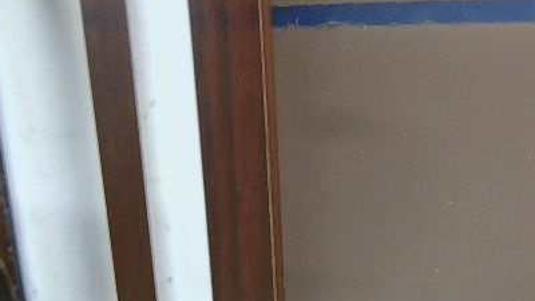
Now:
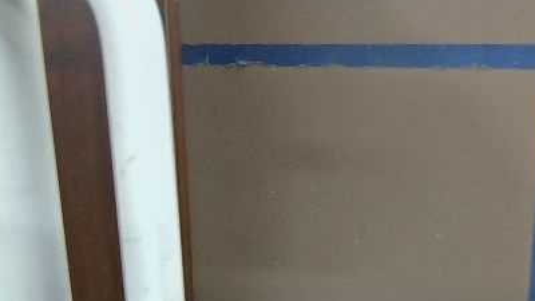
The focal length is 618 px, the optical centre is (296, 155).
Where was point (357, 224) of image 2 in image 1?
[450, 185]
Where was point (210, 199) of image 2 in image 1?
[300, 162]
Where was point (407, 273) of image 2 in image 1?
[502, 235]
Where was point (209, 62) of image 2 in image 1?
[299, 23]
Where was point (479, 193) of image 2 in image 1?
out of view
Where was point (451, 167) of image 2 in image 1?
out of view
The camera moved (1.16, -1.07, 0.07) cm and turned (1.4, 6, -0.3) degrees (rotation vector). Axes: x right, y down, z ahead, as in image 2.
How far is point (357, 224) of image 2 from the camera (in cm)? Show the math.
Same point in image 1: (450, 185)
Lens distortion: small
With the camera's turn undone = (450, 185) rotated by (-1.4, -6, 0.3) degrees = (383, 200)
Parallax in x = 383 − 357 = 26 px
Pixels from centre = 383 − 296 = 87 px
Depth = (focal length × move right − pixels from centre × move ahead) ÷ parallax = (618 × 1.16 − 87 × 0.07) ÷ 26 = (716.88 − 6.09) ÷ 26 = 710.79 ÷ 26 = 27.3 cm
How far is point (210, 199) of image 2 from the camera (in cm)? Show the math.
Same point in image 1: (300, 162)
Lens distortion: small
With the camera's turn undone = (300, 162) rotated by (-1.4, -6, 0.3) degrees = (235, 177)
Parallax in x = 235 − 210 = 25 px
Pixels from centre = 235 − 296 = -61 px
Depth = (focal length × move right − pixels from centre × move ahead) ÷ parallax = (618 × 1.16 − (-61) × 0.07) ÷ 25 = (716.88 − (-4.27)) ÷ 25 = 721.15 ÷ 25 = 28.8 cm
